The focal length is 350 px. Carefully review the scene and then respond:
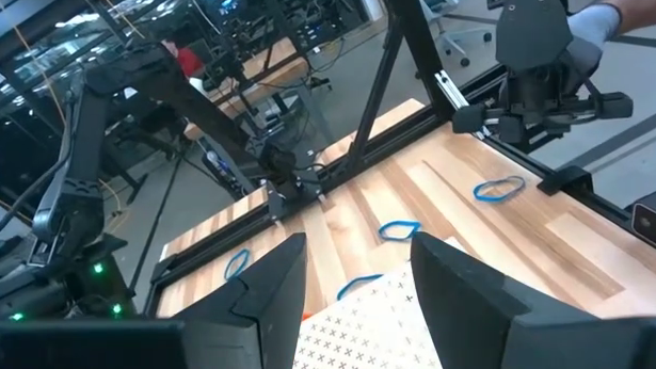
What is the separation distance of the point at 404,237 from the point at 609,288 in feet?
0.840

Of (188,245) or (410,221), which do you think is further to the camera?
(188,245)

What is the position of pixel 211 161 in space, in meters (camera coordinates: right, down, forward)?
(-0.848, -0.167, 2.529)

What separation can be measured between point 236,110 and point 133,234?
2567mm

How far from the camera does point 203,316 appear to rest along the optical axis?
58 millimetres

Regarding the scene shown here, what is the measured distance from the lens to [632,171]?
140.9 cm

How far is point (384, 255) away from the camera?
53.3 cm

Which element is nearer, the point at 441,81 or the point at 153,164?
the point at 441,81

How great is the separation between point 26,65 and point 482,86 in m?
5.414

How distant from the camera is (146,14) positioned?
403.8 cm

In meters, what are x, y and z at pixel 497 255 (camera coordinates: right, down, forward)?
(0.217, 0.091, 0.438)

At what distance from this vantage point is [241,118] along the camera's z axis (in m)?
1.957

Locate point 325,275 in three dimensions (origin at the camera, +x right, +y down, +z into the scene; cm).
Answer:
(-0.3, 14.8, 56.2)

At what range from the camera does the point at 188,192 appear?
151.54 inches

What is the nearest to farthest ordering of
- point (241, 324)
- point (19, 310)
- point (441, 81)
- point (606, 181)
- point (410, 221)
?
point (241, 324) < point (19, 310) < point (410, 221) < point (441, 81) < point (606, 181)

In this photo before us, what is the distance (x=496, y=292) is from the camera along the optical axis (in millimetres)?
67

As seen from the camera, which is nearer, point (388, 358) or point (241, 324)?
point (241, 324)

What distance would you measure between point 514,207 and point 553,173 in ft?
0.256

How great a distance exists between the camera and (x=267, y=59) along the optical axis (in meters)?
2.134

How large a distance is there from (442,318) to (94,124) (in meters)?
0.511

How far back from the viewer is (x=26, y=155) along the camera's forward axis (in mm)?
4506

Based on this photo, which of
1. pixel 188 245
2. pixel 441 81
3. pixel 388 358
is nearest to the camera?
pixel 388 358

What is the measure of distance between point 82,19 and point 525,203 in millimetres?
5403
